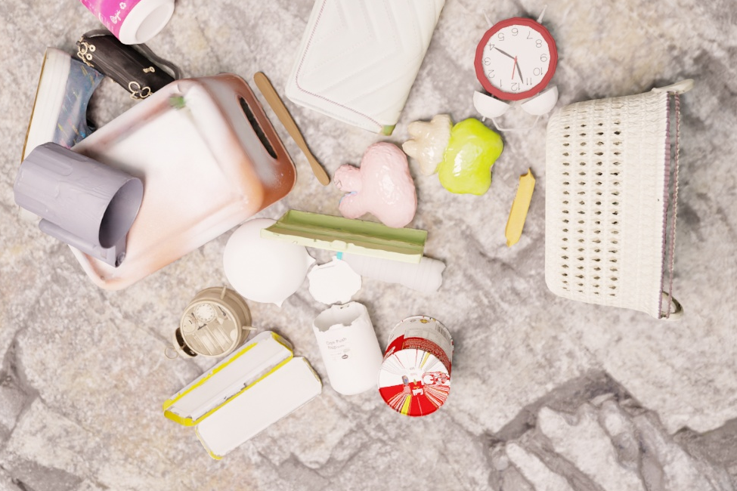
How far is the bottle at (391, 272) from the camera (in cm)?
87.9
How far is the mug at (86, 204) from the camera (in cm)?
75.3
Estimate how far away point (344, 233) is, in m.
0.82
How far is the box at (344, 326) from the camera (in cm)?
89.5
